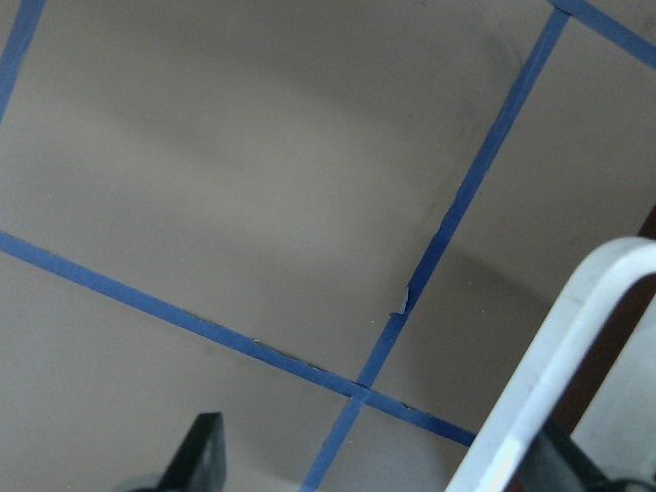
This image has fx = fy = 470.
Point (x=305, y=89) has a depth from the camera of 0.25 m.
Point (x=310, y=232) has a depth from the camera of 0.26 m.
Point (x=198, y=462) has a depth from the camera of 0.12 m.
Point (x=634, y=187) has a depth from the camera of 0.27 m.
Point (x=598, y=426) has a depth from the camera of 0.22 m.
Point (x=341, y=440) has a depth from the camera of 0.29 m.
